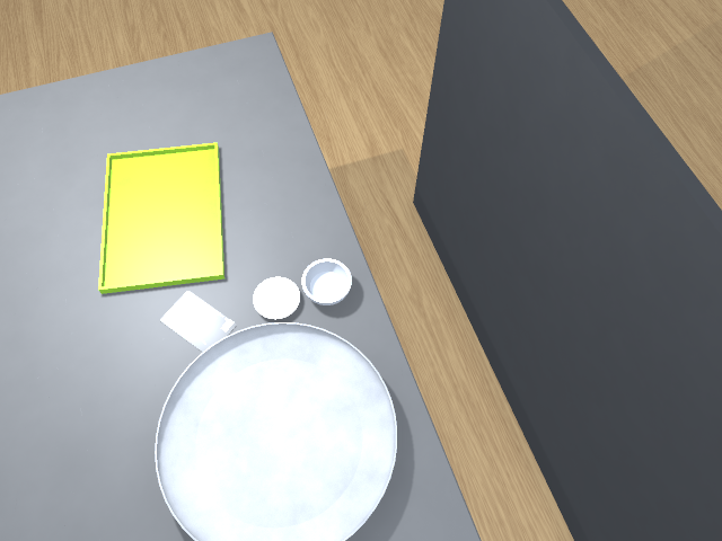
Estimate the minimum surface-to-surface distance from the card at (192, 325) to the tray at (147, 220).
approx. 0.4 inches
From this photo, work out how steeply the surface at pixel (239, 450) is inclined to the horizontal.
approx. 0°
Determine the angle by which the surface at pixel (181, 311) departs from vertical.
approx. 90°
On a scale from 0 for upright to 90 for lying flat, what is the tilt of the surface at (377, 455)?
approx. 70°
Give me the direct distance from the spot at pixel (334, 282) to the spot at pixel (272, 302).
approx. 3.4 inches
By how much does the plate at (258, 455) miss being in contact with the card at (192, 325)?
approx. 0.6 inches
